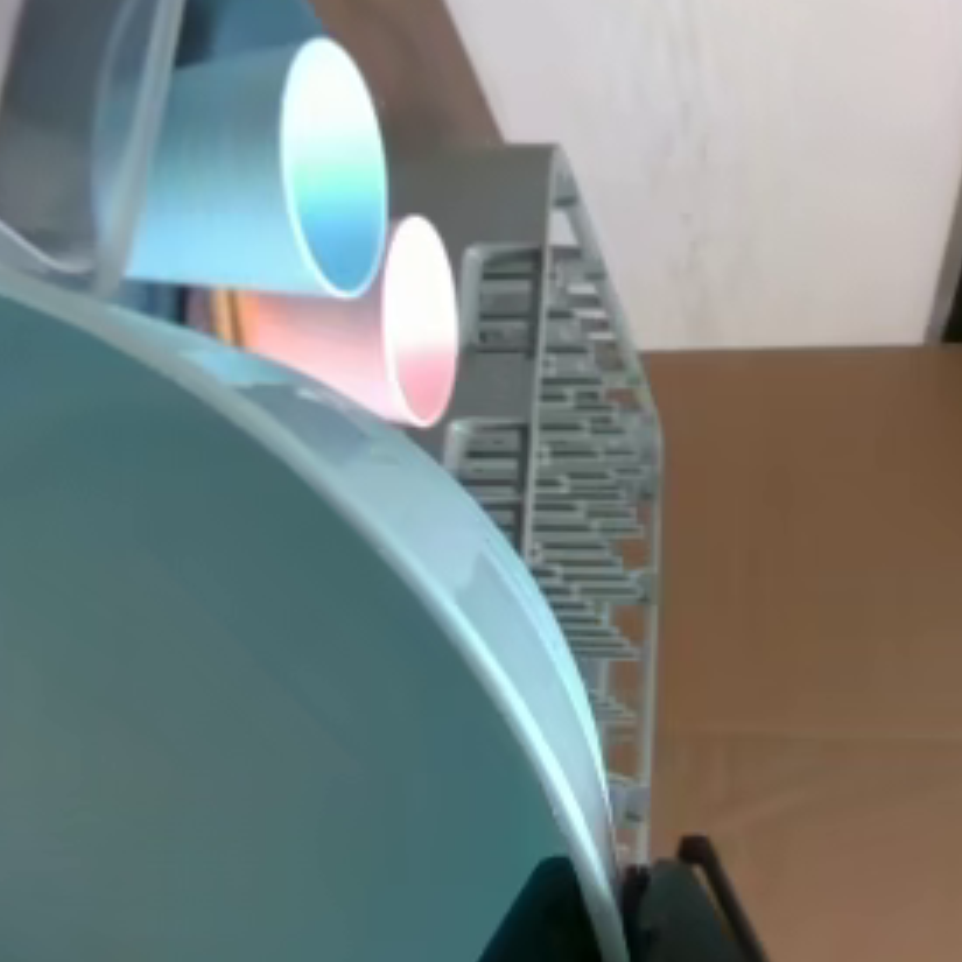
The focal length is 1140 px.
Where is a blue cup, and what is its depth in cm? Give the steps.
Position in the image: (264, 194)
Opposite edges: (254, 286), (275, 49)
Size in the image = sqrt((275 - 254)^2 + (286 - 49)^2) = 238 px
Physical size: about 6.7 cm
Distance from the camera = focal length * physical size / size in the image = 1140 * 6.7 / 238 = 32.1 cm
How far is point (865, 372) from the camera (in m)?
1.214
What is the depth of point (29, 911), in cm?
14.0
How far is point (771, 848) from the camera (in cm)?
111.4
